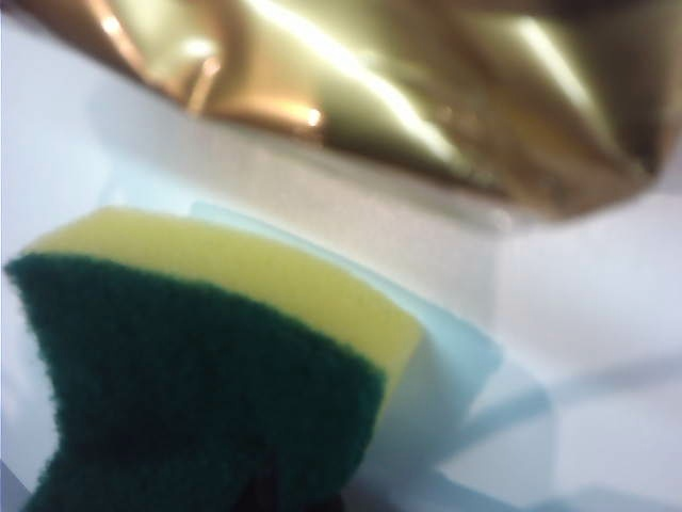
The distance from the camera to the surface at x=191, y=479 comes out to 84 mm.
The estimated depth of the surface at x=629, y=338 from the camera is 70 mm.
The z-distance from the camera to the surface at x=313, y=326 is 79 mm.
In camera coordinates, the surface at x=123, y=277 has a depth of 83 mm.
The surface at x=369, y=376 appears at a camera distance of 77 mm.
